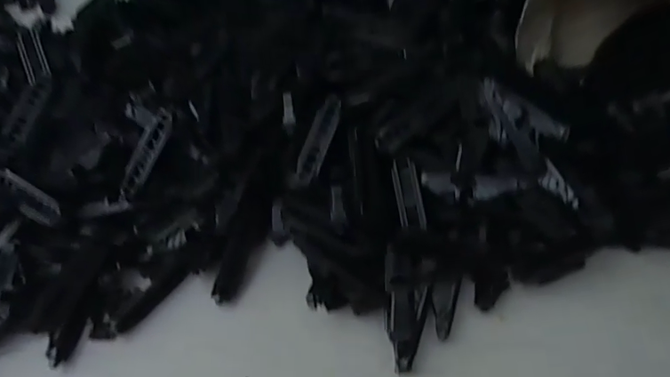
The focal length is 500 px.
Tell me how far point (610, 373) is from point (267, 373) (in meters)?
0.24

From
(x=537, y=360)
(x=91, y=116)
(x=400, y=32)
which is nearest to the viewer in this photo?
(x=537, y=360)

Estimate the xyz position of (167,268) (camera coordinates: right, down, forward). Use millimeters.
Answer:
(-135, 64, 398)

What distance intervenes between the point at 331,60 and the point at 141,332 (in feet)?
0.86

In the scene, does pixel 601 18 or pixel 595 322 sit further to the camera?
pixel 601 18

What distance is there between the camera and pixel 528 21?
43.2 centimetres

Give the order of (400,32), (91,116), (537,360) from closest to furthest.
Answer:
1. (537,360)
2. (91,116)
3. (400,32)

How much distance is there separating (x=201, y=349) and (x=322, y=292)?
0.10 metres

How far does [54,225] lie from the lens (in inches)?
14.90

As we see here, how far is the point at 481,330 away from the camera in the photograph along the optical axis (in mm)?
372

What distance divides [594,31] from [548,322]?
0.26 meters

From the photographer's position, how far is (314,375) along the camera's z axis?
1.166 ft

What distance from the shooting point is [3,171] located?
392 mm

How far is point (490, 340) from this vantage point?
1.211 ft

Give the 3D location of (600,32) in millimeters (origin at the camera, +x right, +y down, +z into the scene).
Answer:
(233, -137, 434)

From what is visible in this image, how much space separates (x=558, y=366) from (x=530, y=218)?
111mm

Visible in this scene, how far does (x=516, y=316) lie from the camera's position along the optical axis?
373 millimetres

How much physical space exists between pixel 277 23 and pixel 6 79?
0.23m

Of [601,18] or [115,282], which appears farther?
[601,18]

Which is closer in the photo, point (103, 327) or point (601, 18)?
point (103, 327)

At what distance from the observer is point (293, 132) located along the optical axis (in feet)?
1.32

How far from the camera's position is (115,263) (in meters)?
0.39

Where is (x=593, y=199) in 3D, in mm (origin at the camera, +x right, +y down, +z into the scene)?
(206, 9, 395)
